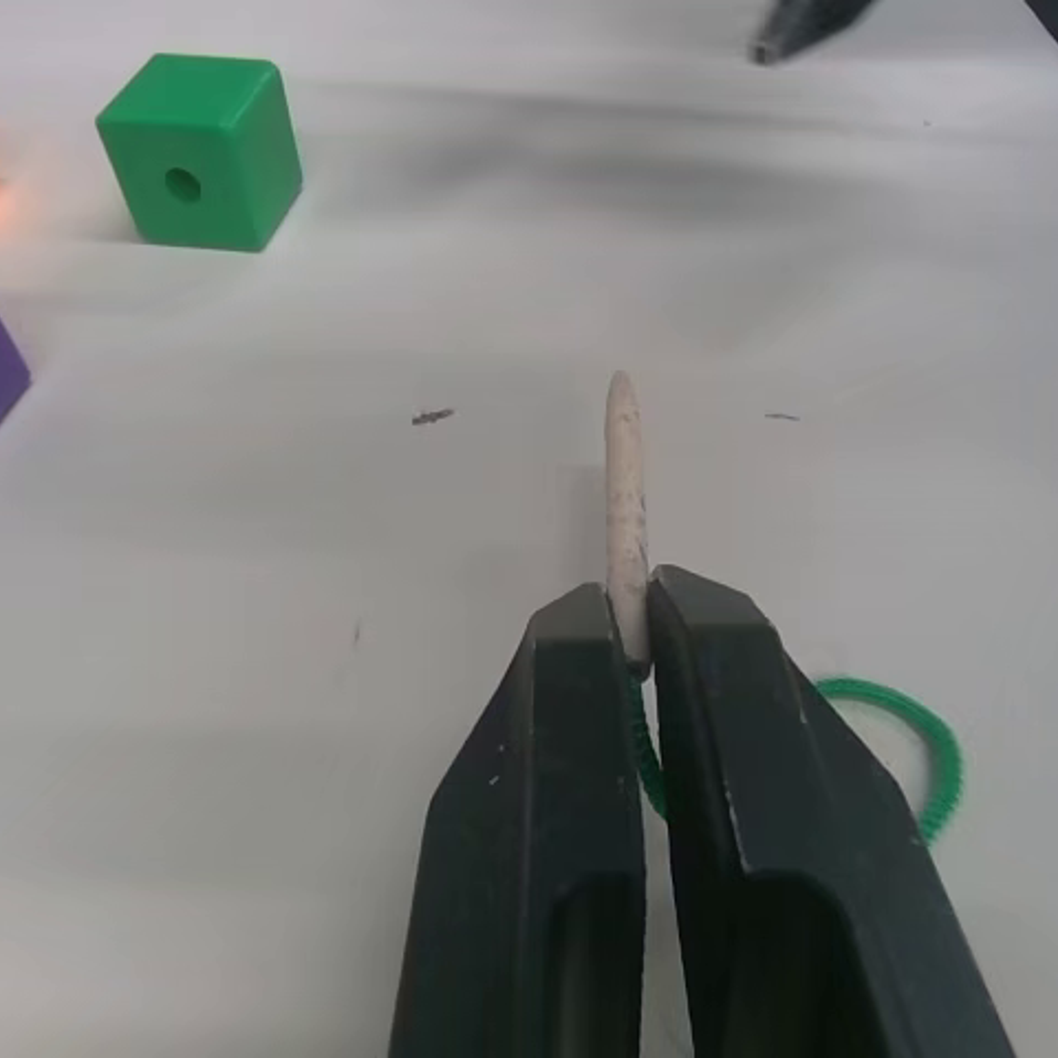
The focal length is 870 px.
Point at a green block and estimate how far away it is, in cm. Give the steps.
Pixel: (197, 131)
Edges: (109, 153), (296, 153)
Span in the image = 296 − 109 = 187 px
True span ≈ 3.8 cm
Depth = focal length × true span ÷ span in the image = 870 × 3.8 ÷ 187 = 17.7 cm
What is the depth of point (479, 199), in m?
0.201
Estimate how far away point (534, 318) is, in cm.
17.3
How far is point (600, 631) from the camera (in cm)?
8.1
